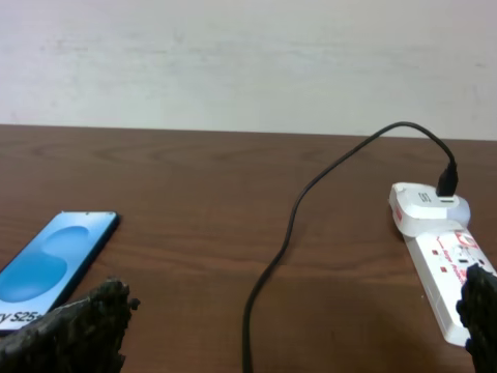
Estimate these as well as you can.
The TCP must translate sideways to align with the phone, by 22.3 centimetres left.
To be level with the phone, the gripper must still advance 16.3 centimetres.
